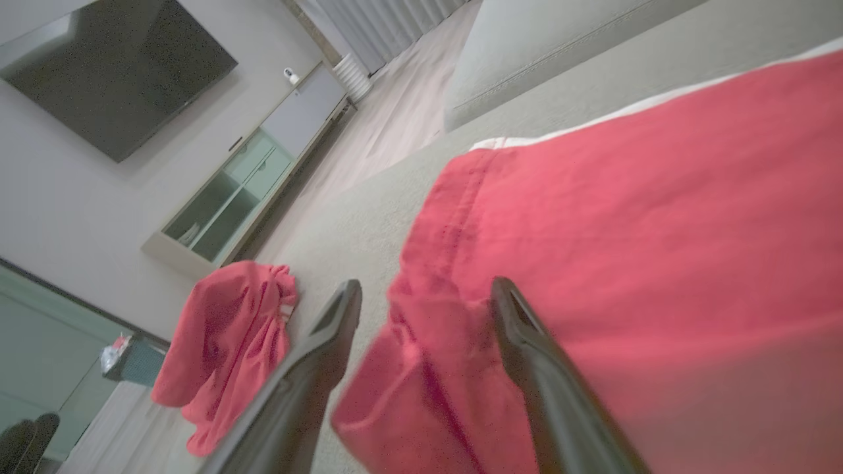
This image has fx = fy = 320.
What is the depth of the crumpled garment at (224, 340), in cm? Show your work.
Actual size ≈ 16.2 cm
Opposite edges: (175, 408), (280, 265)
Apparent size = √((280 − 175)² + (408 − 265)²) = 177 px
Distance from the camera = focal length × actual size ÷ apparent size = 320 × 16.2 ÷ 177 = 29.3 cm
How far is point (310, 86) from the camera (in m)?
2.58
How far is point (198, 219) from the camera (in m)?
1.90
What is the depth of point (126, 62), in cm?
185.1
